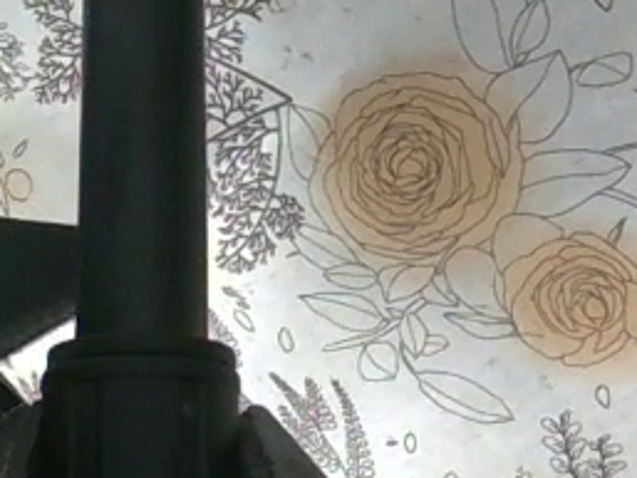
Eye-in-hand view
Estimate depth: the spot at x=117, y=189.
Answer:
5.2 inches
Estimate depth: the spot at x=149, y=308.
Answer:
5.0 inches
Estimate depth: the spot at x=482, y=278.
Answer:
8.8 inches
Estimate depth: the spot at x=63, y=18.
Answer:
9.2 inches
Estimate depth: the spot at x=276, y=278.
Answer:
9.2 inches
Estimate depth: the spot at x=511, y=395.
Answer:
9.0 inches
